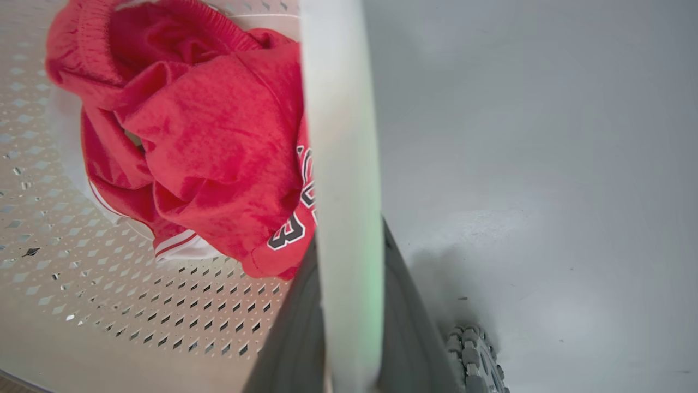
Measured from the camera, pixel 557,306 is 40.3 centimetres away.
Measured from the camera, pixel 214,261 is 24.6 centimetres away.
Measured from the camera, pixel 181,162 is 15.6 centimetres away.
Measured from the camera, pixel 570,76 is 30.6 centimetres away.
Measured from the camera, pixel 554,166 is 33.9 centimetres away.
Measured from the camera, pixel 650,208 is 32.5 centimetres away.
